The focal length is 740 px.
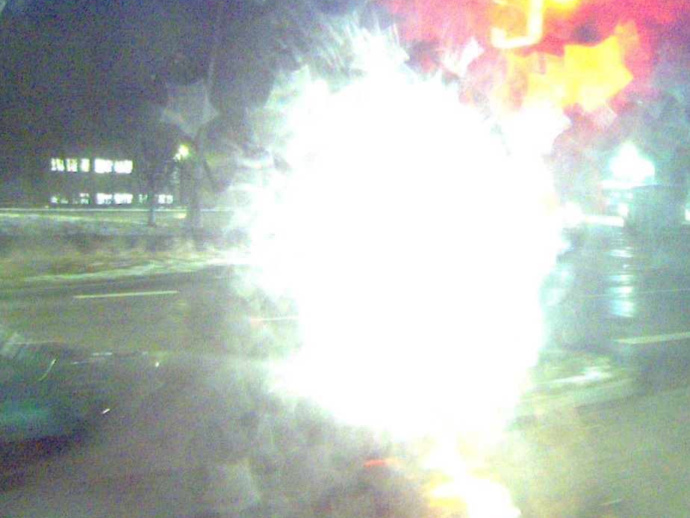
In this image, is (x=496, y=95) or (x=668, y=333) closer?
(x=496, y=95)

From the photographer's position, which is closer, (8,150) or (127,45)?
(8,150)

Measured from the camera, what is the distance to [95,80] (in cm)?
5460

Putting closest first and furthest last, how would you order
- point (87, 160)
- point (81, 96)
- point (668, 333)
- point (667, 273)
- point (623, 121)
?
point (623, 121), point (668, 333), point (667, 273), point (81, 96), point (87, 160)

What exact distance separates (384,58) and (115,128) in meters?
24.5

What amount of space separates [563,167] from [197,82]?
2365cm

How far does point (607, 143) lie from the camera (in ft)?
19.3

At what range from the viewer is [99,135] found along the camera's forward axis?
163ft

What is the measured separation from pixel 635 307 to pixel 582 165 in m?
5.13

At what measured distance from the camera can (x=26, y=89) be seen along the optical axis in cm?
4551

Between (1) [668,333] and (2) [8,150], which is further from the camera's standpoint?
(2) [8,150]

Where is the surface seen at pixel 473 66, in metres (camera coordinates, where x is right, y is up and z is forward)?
(1.13, 1.62, 6.33)

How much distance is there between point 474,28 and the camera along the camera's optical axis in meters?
6.21

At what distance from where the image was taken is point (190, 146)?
27798 mm

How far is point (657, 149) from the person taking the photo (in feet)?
149

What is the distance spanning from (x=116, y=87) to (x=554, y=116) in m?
52.0

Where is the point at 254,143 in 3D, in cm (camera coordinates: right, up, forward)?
(-216, 266, 1753)

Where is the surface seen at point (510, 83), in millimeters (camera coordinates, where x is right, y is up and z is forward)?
(1423, 1449, 6184)

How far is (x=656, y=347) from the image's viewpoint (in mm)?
7677

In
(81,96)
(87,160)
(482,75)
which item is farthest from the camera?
(87,160)

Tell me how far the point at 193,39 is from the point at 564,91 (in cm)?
2387

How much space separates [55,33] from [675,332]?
149 feet

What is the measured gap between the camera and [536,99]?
591cm
